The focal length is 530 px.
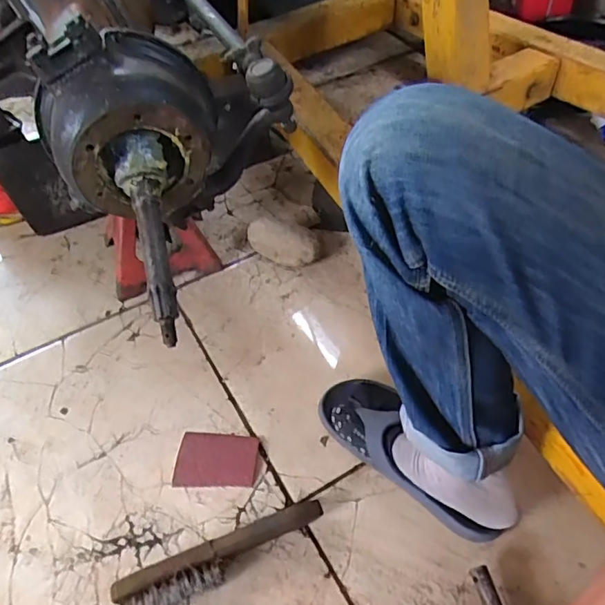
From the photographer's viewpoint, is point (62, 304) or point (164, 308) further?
point (62, 304)

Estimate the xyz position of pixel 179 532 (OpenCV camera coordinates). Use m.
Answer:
(-0.144, 0.268, 0.617)

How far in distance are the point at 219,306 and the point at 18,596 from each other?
0.436 m

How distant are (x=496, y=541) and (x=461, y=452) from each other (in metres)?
0.188

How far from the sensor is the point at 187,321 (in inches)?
31.58

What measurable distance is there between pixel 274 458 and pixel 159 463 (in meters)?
0.145

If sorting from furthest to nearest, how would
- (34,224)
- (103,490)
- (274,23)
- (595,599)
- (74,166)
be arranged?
1. (274,23)
2. (34,224)
3. (103,490)
4. (74,166)
5. (595,599)

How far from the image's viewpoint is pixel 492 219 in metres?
0.319

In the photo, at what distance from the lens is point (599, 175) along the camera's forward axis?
320 mm

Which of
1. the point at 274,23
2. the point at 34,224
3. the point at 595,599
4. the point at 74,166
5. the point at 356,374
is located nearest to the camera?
the point at 595,599

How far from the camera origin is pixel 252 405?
28.13 inches

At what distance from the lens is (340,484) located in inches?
25.42

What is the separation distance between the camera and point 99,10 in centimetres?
71.2

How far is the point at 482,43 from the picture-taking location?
2.688 ft

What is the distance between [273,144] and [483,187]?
0.768 meters

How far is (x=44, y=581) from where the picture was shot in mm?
587

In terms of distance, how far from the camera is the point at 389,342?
463 millimetres

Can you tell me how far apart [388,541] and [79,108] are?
0.560m

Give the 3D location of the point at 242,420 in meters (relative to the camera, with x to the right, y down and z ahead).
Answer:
(-0.080, 0.157, 0.704)

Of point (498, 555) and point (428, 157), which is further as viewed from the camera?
point (498, 555)

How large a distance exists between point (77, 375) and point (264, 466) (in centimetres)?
30.6

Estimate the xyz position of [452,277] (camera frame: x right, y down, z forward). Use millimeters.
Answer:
(97, -16, 344)

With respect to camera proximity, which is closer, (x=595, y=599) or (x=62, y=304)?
(x=595, y=599)
